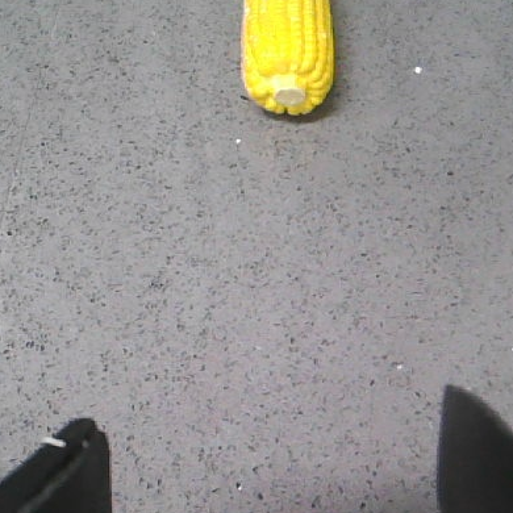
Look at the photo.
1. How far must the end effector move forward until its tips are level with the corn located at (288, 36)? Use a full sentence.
In the gripper's forward direction, the gap from the tips to the corn located at (288, 36) measures 27.3 centimeters.
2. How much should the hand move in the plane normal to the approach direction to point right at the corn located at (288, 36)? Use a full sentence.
It's 0.7 centimeters right and 7.3 centimeters up in the gripper's frame.
